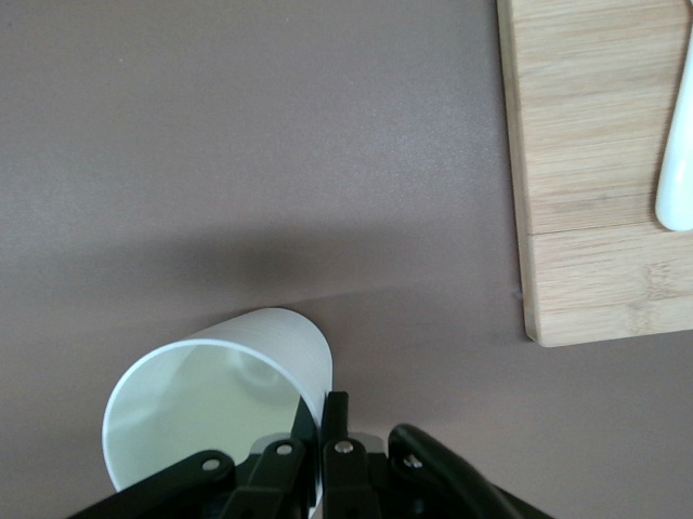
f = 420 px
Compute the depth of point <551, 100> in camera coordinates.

18.3 centimetres

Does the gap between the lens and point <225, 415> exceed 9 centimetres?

yes

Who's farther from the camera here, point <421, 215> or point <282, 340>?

point <421, 215>

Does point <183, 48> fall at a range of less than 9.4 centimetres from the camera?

no

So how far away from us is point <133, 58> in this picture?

19.4 centimetres

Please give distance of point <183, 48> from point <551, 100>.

16.9 centimetres

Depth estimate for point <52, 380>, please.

21.6 centimetres

